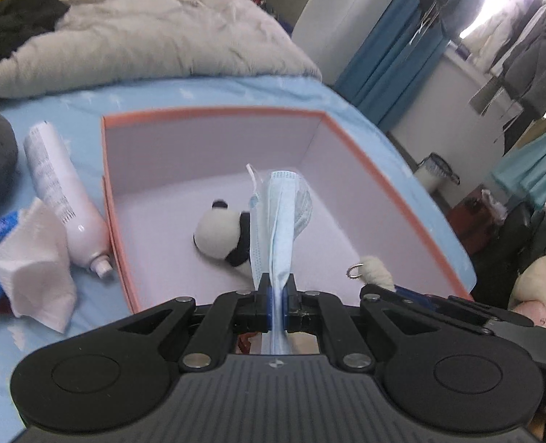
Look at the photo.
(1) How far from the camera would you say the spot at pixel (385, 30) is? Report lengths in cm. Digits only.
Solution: 165.1
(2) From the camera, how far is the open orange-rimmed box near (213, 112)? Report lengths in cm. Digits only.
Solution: 28.0
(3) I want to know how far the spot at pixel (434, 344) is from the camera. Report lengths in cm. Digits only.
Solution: 6.0
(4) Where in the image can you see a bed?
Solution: (213, 90)
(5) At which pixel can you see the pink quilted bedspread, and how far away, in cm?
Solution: No pink quilted bedspread in view.
